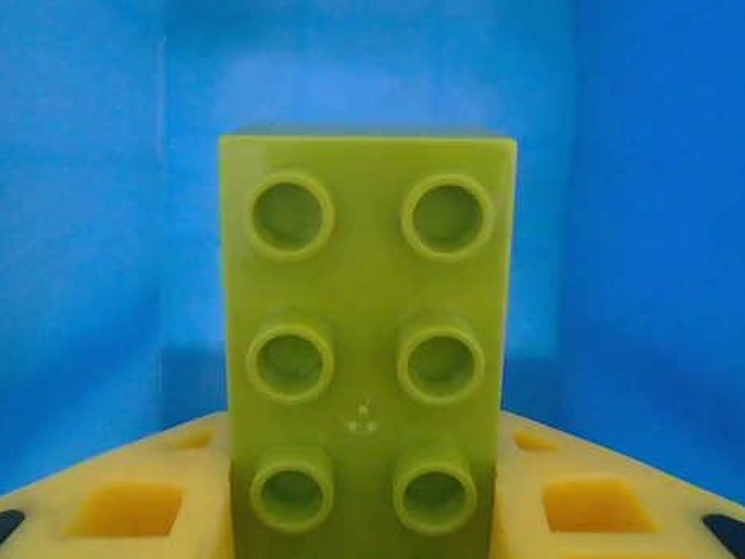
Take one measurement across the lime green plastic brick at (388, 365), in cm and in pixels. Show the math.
Real size ~ 2.9 cm
Edges: (228, 365), (501, 365)
Apparent size = 501 - 228 = 273 px
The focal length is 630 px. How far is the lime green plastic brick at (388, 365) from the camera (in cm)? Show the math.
Distance from the camera = focal length * real size / apparent size = 630 * 2.9 / 273 = 6.7 cm
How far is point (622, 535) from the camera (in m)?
0.057
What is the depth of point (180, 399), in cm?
19.7
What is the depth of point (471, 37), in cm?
19.3
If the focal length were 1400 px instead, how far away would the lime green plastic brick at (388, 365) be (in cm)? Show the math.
Distance from the camera = focal length * real size / apparent size = 1400 * 2.9 / 273 = 14.9 cm
